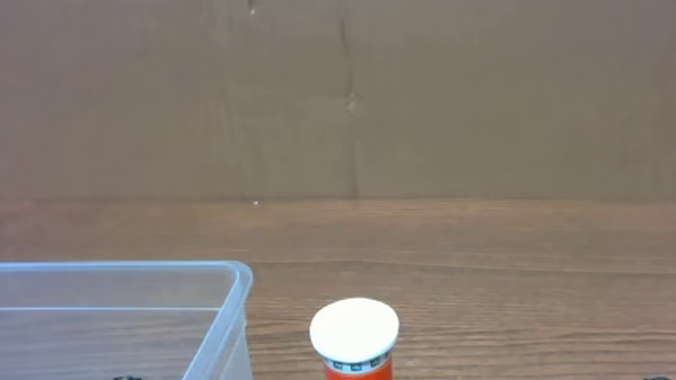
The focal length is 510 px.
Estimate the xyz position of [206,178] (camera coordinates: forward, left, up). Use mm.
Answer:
(672, 165, 14)

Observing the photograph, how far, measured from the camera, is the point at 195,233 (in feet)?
1.959

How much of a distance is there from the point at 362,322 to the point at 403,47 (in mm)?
425

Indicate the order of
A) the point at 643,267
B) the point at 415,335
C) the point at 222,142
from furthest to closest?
the point at 222,142 → the point at 643,267 → the point at 415,335

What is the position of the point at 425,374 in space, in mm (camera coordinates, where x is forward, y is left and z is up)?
(350, -62, -131)

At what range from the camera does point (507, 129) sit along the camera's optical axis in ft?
1.886

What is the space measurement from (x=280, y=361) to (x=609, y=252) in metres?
0.330

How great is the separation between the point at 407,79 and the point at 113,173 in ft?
1.317

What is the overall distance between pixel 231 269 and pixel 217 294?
0.023m

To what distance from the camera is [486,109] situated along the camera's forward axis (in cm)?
57.1

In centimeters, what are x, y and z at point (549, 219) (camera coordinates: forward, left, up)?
(55.2, -23.8, -3.2)

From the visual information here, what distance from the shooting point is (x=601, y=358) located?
1.128 feet

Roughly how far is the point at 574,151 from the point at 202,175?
18.00 inches

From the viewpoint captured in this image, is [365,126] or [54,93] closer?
[365,126]

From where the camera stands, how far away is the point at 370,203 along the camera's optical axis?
63.0cm

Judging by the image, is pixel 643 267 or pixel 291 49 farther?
pixel 291 49

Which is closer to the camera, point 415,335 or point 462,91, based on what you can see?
point 415,335

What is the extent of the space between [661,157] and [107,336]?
58.0 centimetres

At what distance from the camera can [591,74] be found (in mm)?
534

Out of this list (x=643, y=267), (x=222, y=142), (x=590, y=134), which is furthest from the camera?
(x=222, y=142)

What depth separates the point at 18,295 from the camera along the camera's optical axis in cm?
35.1

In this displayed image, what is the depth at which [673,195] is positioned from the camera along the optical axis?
566mm

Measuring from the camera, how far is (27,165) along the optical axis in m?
0.714
